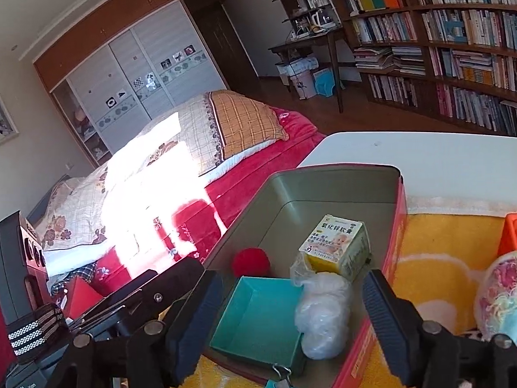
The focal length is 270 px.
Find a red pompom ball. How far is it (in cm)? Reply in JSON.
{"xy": [252, 262], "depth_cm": 27.9}
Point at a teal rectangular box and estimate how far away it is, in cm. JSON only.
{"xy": [255, 329], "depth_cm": 24.3}
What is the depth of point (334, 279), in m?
0.214
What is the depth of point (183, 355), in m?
0.069
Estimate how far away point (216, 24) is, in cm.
433.1
